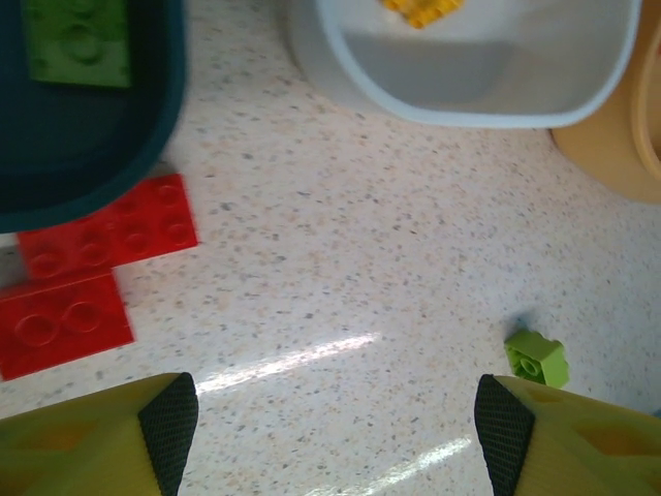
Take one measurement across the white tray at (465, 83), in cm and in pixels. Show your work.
Actual size ≈ 15.6 cm
Edge pixels: (297, 64), (627, 64)
Size in the image = 627 − 297 = 330 px
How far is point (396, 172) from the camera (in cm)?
22.6
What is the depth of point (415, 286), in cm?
24.5
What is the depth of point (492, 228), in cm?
26.1
